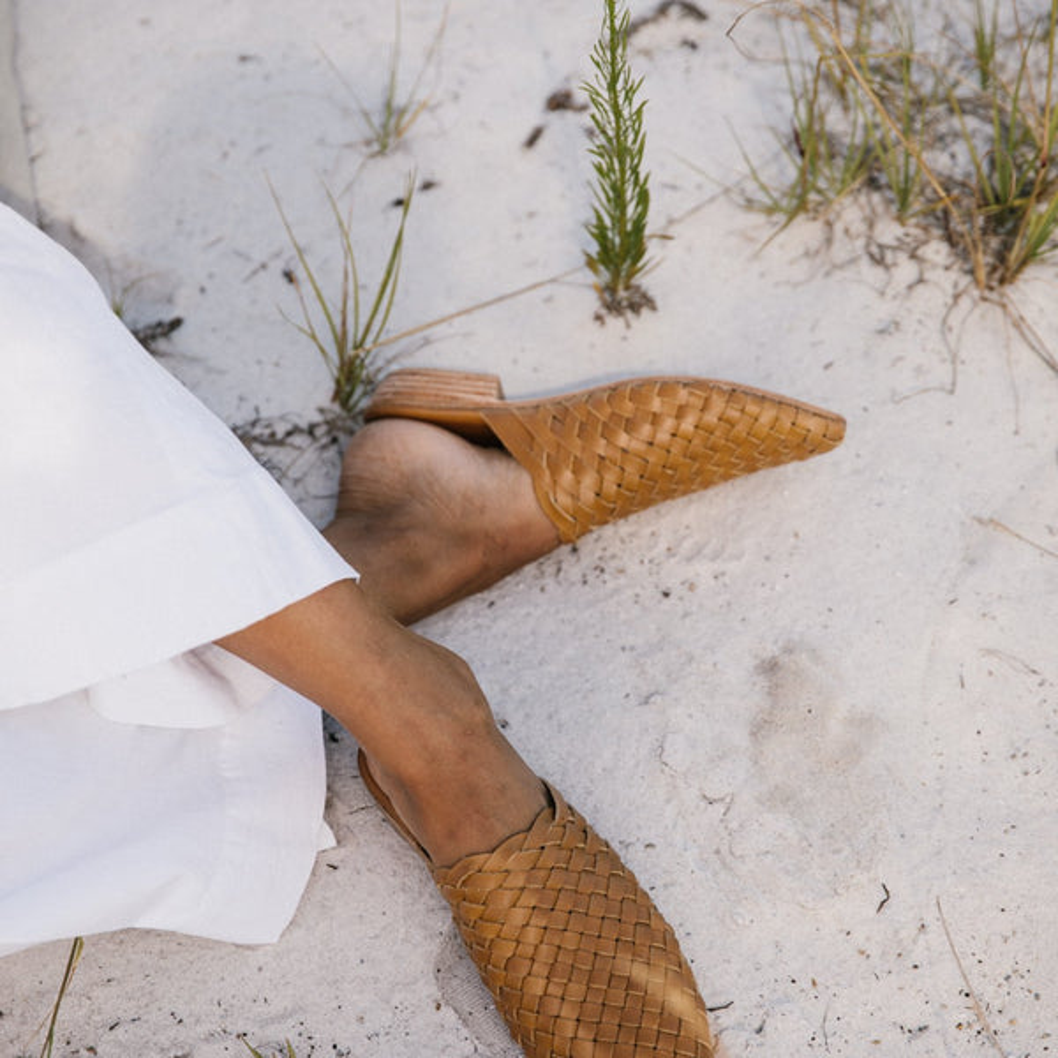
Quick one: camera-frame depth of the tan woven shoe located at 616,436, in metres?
0.882 m
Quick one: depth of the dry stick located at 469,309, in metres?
0.998 m
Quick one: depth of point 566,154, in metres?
1.039 m
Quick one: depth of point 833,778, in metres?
0.852 m
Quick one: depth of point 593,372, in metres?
0.974 m
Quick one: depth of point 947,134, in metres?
1.033 m
